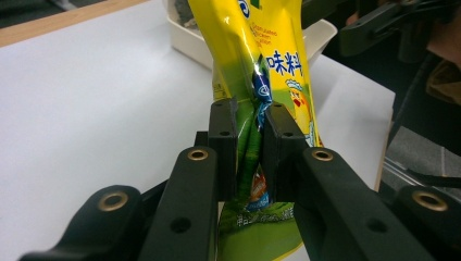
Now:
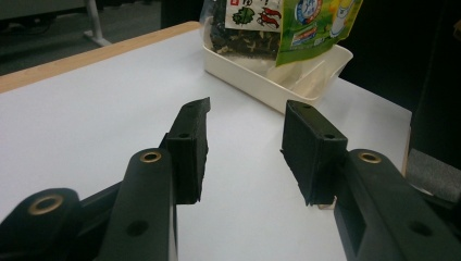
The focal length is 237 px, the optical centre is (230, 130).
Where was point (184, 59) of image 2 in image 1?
[148, 32]
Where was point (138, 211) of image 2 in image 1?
on the gripper
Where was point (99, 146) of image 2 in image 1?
[38, 142]
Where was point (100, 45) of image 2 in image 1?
[64, 10]
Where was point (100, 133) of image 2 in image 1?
[40, 125]
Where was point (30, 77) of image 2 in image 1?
out of view
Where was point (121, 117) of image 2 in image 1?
[67, 106]
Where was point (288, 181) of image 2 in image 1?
hidden
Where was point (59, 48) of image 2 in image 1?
[16, 13]
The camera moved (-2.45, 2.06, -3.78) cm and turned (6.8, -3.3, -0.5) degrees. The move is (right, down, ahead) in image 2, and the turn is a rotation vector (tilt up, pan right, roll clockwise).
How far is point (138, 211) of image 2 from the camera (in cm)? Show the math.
Match in image 1: it moves with the camera, so can't triangulate
Estimated depth ≈ 5.5 cm
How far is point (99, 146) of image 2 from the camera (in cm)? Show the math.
Match in image 1: (38, 142)
Lens distortion: small
With the camera's turn undone = (38, 142) rotated by (-6.8, 3.3, 0.5) degrees = (57, 168)
Shift in x = 57 − 99 = -42 px
Pixels from centre = 57 − 230 = -173 px
Depth = (focal length × move right − pixels from centre × move ahead) / shift = (237 × (-2.45) − (-173) × (-3.78)) / (-42) = (-580.65 − 653.94) / (-42) = -1234.59 / (-42) = 29.4 cm
